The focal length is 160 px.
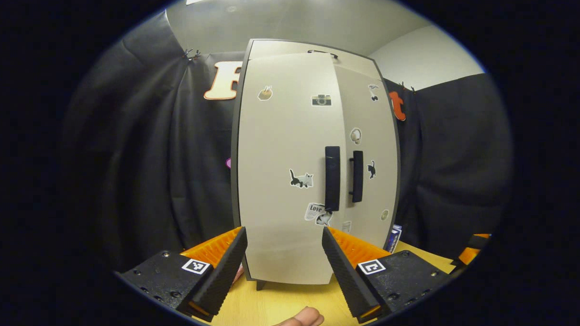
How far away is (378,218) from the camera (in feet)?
1.552

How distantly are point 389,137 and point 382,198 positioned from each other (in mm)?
261

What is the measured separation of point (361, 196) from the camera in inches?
16.39

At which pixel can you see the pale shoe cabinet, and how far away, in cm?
(314, 50), 46.4 cm

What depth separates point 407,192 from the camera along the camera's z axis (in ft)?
3.203

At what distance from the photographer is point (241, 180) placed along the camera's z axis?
38.9 cm

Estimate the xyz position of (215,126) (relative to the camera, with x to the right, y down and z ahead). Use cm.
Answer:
(-37.6, -21.2, 69.1)

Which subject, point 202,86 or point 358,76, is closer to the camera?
point 358,76

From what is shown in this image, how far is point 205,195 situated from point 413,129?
1.617m

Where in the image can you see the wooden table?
(285, 304)

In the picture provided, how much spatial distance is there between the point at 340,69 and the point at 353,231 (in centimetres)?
69.9

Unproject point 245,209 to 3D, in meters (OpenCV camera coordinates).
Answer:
(-0.121, 0.144, 0.386)

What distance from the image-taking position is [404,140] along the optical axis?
0.954 m

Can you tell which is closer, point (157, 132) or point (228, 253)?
point (228, 253)

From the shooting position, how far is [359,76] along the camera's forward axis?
1.615 ft

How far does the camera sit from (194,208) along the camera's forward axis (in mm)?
618

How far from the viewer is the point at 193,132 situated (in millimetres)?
642

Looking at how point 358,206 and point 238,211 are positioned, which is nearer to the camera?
point 238,211

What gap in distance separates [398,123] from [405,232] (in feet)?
3.513
